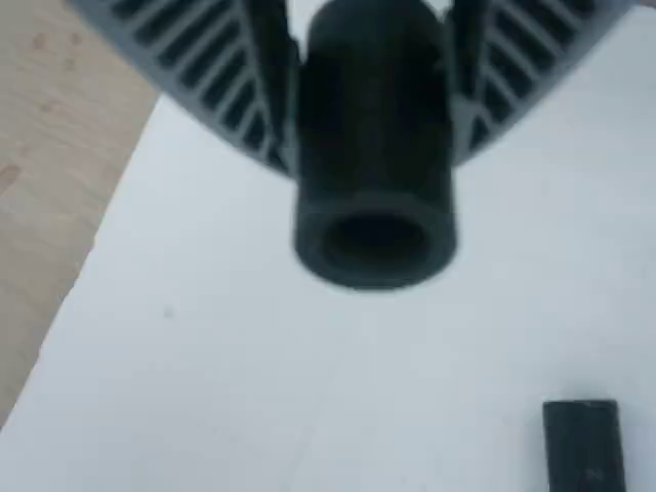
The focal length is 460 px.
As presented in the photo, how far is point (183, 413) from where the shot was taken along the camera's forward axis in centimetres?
25.1

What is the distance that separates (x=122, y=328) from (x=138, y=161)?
0.089m

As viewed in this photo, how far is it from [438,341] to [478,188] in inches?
3.74

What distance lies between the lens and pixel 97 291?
244mm

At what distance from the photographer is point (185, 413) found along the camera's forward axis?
0.823ft

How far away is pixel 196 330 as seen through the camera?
0.828ft

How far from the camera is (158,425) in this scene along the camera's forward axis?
24.8 cm

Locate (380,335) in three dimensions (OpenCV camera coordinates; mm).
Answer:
(24, 52, 270)

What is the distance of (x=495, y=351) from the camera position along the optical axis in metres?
0.282

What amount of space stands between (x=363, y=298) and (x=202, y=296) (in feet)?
0.295

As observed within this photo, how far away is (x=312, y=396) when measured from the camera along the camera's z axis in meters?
0.263

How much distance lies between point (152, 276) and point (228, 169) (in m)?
0.070

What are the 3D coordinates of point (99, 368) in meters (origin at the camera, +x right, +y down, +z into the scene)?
(-0.126, 0.064, 0.244)

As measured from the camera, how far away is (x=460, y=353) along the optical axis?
0.278 meters
